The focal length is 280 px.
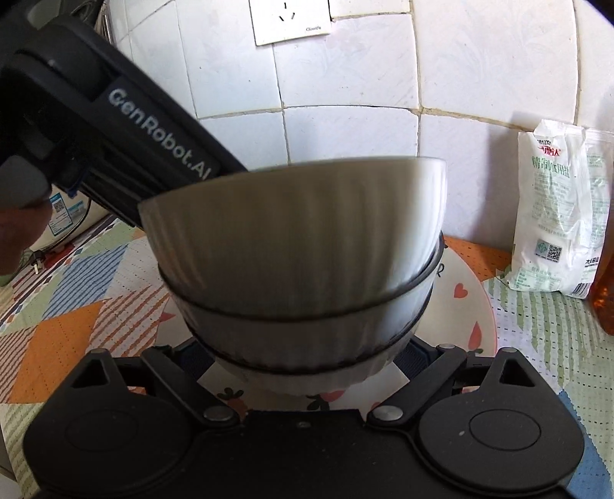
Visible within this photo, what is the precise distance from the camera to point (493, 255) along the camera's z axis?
23.3 cm

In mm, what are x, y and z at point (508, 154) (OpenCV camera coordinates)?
(180, -98, 188)

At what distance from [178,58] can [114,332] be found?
0.362m

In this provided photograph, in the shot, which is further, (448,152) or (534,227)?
(448,152)

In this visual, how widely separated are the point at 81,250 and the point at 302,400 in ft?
1.381

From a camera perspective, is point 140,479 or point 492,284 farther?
point 492,284

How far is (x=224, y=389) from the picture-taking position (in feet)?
0.470

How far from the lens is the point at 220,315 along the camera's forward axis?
6.4 centimetres

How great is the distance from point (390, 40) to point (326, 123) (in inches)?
4.40

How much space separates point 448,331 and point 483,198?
0.155 meters

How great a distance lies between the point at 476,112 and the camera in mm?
183

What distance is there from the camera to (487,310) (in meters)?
0.136

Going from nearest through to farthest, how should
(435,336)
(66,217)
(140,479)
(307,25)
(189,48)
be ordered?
1. (140,479)
2. (435,336)
3. (307,25)
4. (189,48)
5. (66,217)

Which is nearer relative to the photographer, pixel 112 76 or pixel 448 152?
pixel 112 76

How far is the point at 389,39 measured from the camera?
18.1 cm

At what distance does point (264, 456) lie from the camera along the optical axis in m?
0.045

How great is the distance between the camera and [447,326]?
0.151 metres

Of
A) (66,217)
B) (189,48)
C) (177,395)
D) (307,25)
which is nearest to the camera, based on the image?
(177,395)

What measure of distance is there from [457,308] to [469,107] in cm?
17.0

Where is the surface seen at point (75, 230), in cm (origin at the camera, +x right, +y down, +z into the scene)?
(-40.4, -6.6, 38.8)

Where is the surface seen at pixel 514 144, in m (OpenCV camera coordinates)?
(0.182, -0.105, 0.179)

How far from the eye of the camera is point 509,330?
0.561 feet
